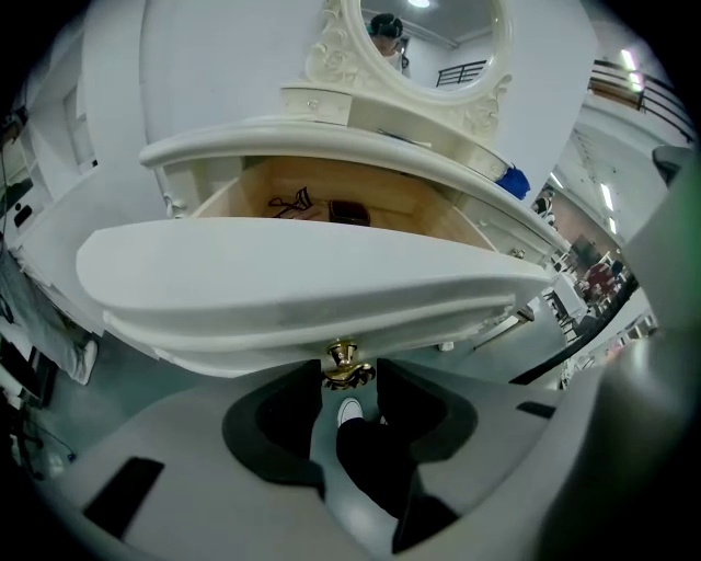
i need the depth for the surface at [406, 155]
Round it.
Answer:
0.15 metres
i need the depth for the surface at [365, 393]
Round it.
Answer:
0.62 metres
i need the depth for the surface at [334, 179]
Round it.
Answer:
0.26 metres
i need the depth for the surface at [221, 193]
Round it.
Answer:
0.13 metres
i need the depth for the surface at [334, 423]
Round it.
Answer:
0.56 metres
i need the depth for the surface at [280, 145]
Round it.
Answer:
0.13 metres
